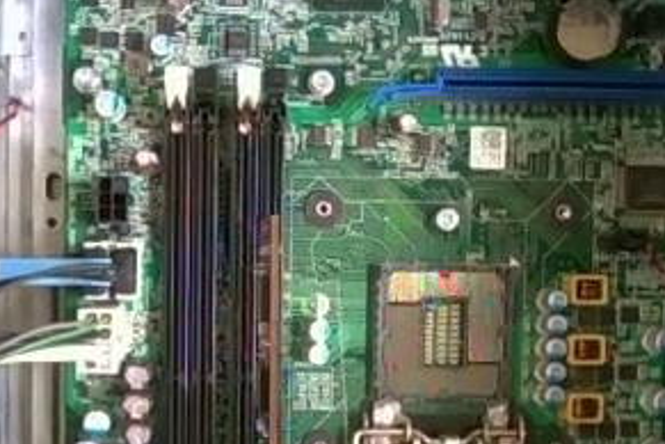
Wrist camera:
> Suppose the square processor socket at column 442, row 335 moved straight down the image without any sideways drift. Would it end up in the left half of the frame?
No
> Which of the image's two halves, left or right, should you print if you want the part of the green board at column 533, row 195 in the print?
Right
